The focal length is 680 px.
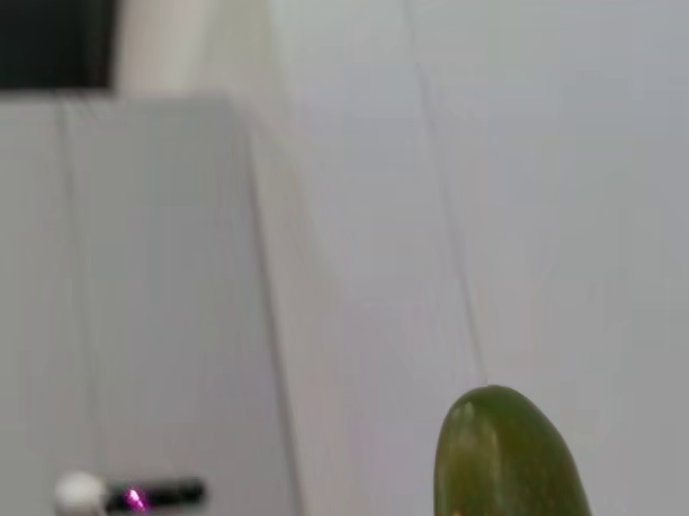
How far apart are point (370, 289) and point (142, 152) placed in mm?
791

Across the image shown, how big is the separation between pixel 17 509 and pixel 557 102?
4.212ft

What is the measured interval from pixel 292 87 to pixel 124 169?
55.8 cm

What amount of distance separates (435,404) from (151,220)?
2.924 ft

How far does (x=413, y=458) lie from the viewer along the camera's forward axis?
0.871m

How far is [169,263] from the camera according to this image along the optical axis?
1476 millimetres

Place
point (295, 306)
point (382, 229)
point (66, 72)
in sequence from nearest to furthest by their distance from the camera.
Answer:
point (382, 229), point (295, 306), point (66, 72)

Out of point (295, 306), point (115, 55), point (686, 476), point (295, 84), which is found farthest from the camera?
point (115, 55)

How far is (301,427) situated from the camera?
1.366m

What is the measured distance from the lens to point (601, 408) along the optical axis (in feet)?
1.807

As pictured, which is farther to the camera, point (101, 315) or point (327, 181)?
point (101, 315)

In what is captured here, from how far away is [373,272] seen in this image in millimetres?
910

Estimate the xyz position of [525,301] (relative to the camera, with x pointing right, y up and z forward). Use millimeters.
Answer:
(166, -40, 625)

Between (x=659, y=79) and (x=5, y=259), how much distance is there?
1.301 meters

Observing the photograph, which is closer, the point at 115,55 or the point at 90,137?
the point at 90,137

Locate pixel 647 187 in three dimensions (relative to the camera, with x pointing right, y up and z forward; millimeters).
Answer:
(213, 50, 481)

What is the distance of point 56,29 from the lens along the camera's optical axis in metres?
3.795

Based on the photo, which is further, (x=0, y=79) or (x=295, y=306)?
(x=0, y=79)

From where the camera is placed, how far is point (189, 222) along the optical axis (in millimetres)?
1500

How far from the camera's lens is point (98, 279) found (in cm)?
143.5

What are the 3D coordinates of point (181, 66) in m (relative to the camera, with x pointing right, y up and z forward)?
(-0.466, 0.549, 1.976)

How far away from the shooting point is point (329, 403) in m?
1.172

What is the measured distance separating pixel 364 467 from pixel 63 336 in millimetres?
721
